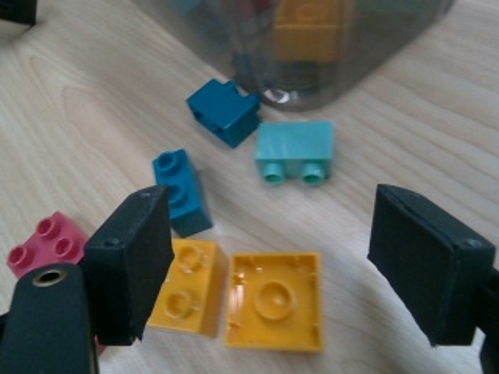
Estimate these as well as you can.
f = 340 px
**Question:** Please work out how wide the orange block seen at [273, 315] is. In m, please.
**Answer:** Approximately 0.031 m.

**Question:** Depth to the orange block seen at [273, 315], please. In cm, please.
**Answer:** Looks like 11.3 cm.

